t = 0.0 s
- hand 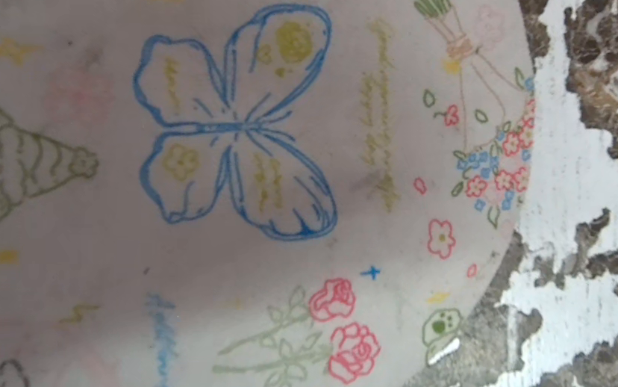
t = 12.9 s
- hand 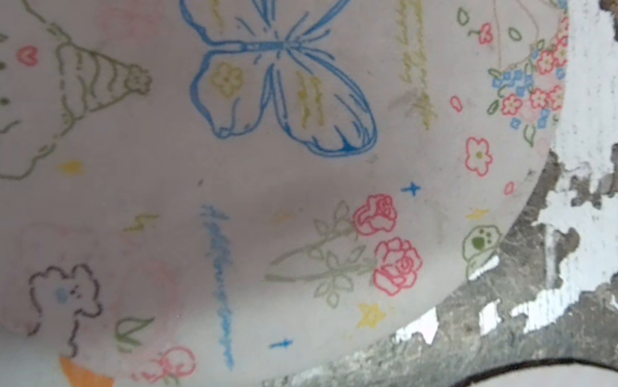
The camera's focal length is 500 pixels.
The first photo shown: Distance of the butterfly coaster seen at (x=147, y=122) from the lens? 13.2 cm.
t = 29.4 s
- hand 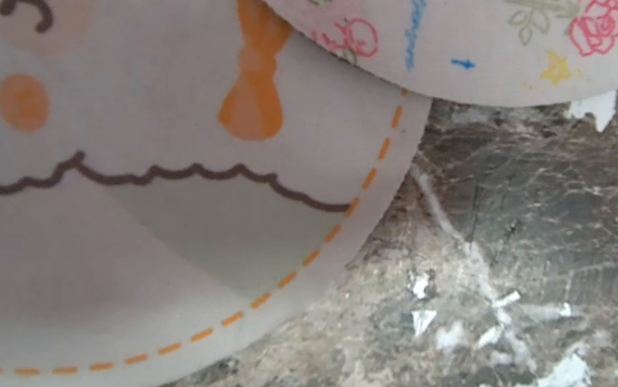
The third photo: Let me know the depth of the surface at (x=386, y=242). 13.3 cm.
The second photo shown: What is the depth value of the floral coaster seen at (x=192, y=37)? 13.2 cm.
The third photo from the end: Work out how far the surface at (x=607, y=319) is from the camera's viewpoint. 16.5 cm.
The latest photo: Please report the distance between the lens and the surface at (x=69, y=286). 13.3 cm.
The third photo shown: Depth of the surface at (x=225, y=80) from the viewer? 11.8 cm.
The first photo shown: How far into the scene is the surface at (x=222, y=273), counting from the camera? 14.0 cm.
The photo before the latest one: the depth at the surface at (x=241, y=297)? 14.6 cm.
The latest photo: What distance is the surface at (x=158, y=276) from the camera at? 13.2 cm.
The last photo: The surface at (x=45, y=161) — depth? 12.3 cm.
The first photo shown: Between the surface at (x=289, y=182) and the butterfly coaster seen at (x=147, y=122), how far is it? 3.7 cm.
